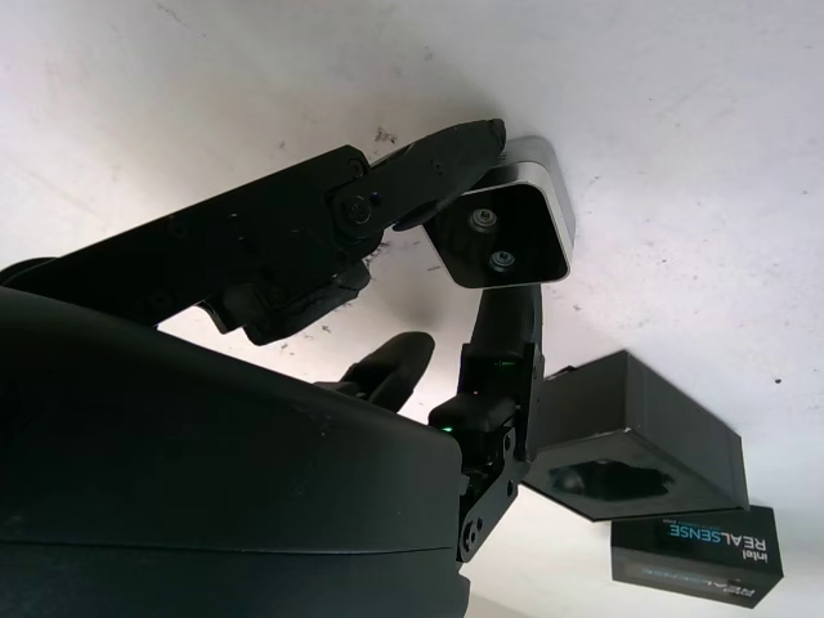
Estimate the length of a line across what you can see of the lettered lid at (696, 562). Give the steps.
Actual size ≈ 10.6 cm
Edges: (611, 572), (779, 554)
Apparent size = √((779 - 611)² + (572 - 554)²) = 169 px
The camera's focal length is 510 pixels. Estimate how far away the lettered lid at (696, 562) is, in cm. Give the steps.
Distance from the camera = focal length · actual size / apparent size = 510 · 10.6 / 169 = 32.0 cm
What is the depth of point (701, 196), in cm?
14.9
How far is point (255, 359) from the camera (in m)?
0.32
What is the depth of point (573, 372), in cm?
23.3
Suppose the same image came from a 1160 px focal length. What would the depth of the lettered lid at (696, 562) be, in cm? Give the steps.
Distance from the camera = focal length · actual size / apparent size = 1160 · 10.6 / 169 = 72.8 cm
